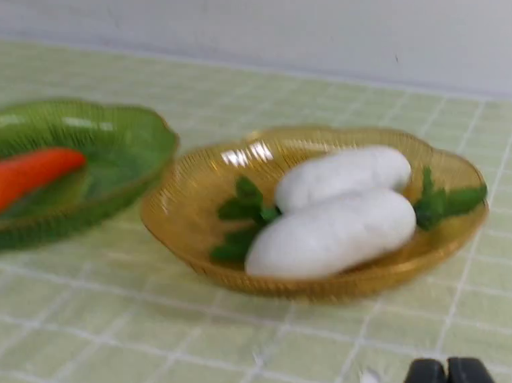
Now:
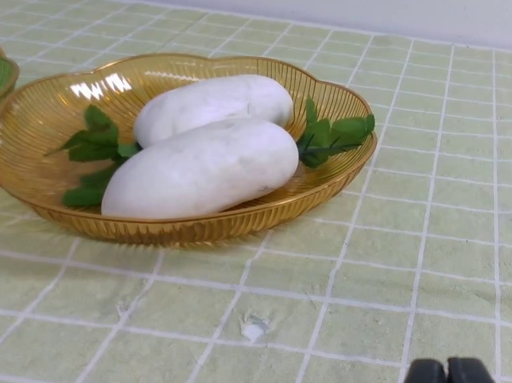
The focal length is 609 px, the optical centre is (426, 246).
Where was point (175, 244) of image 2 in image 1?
[305, 299]
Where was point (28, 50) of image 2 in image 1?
[184, 117]
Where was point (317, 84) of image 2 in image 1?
[433, 154]
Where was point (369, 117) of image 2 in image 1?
[481, 185]
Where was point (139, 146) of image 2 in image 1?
[279, 211]
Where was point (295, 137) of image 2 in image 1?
[413, 203]
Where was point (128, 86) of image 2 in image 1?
[269, 154]
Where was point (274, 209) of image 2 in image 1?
[392, 272]
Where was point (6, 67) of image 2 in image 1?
[168, 137]
